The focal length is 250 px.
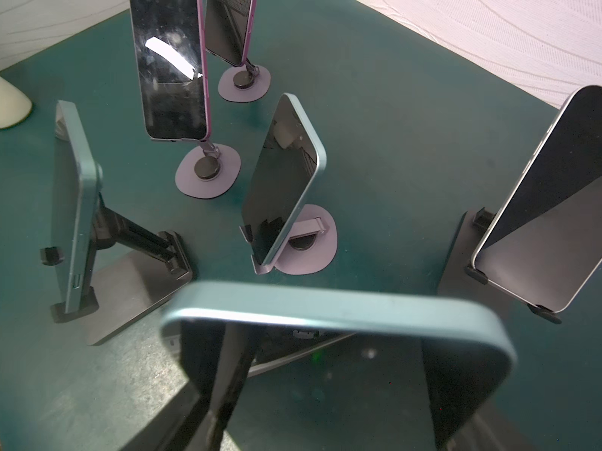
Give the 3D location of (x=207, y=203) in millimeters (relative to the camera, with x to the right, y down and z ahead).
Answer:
(-117, -27, 337)

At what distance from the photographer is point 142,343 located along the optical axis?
28.0cm

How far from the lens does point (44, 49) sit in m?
0.500

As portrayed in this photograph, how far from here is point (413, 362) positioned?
0.069m

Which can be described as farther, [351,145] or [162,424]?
[351,145]

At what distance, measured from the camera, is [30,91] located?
1.499ft

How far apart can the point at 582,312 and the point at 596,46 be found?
31.6 cm

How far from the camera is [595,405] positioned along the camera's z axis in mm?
207

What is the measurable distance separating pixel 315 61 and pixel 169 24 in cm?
24.1

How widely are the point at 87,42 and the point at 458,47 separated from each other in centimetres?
66.9

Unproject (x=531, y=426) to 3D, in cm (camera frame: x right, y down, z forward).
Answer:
(20.5, 16.9, 20.9)

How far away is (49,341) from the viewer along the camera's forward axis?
0.293 metres

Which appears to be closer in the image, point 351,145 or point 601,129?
point 601,129

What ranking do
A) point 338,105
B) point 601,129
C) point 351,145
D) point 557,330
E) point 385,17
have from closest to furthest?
point 601,129
point 557,330
point 351,145
point 338,105
point 385,17

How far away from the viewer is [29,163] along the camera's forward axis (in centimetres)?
39.5

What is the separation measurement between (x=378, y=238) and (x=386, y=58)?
1.032 feet

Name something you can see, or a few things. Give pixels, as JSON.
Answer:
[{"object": "teal phone", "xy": [337, 312]}]

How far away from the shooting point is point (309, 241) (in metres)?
0.294
